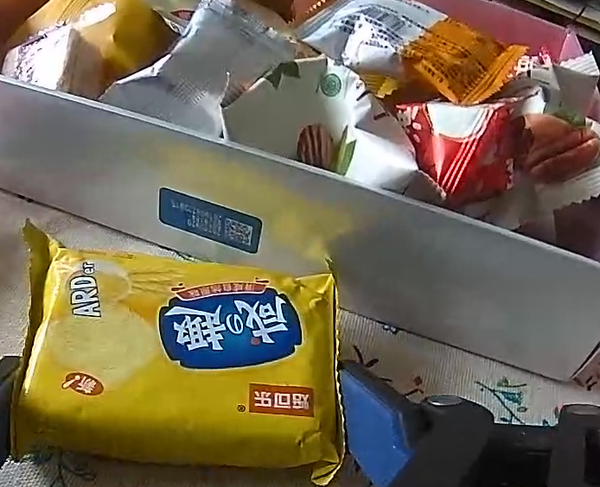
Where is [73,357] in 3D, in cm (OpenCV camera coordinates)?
(-4.5, 2.3, 12.2)

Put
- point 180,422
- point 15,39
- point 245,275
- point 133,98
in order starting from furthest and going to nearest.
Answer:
point 15,39 > point 133,98 > point 245,275 > point 180,422

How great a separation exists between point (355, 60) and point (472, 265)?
78 mm

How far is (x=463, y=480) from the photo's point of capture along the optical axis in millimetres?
75

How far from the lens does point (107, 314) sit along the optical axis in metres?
0.129

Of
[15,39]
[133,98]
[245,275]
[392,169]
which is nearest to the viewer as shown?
[245,275]

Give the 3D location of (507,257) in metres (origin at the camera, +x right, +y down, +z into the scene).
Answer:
(0.056, 0.004, 0.167)

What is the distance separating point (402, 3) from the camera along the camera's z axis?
0.216 m

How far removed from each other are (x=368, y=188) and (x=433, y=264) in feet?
0.095

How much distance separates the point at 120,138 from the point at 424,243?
89 mm

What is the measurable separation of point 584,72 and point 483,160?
0.312ft

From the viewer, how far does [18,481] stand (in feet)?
0.439

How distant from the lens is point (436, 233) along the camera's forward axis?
0.168 m

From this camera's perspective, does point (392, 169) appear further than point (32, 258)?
Yes

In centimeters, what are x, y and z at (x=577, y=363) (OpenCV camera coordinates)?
(8.7, 3.7, 18.4)

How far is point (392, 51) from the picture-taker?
0.647 feet

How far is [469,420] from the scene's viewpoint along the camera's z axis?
9.3 centimetres

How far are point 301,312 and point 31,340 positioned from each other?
0.058 meters

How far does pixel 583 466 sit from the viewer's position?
7.6 centimetres

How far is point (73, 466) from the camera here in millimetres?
138

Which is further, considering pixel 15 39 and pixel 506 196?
pixel 15 39

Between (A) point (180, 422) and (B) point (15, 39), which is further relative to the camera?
(B) point (15, 39)

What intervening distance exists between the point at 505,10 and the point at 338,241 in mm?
197
